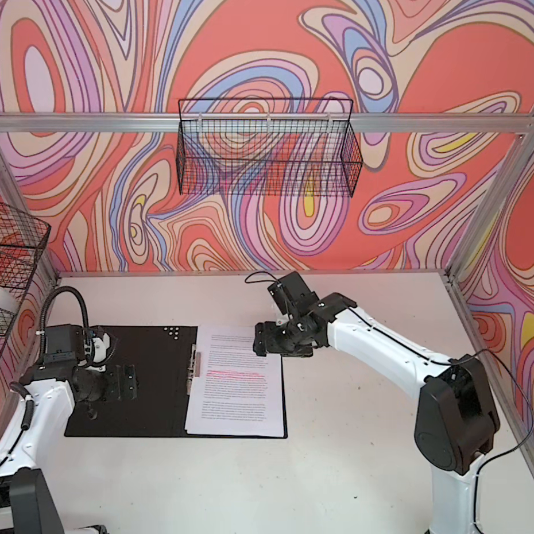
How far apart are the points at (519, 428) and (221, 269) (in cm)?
86.7
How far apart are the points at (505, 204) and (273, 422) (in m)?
0.800
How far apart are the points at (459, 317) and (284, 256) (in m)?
0.511
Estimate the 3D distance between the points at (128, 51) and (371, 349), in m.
0.746
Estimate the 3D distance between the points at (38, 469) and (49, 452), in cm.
8.3
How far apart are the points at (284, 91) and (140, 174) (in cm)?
38.9
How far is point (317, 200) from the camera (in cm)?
111.7
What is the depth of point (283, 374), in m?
1.018
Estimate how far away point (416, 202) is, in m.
1.119
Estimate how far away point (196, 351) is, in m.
1.053
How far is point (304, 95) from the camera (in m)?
0.913
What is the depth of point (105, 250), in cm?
121.2
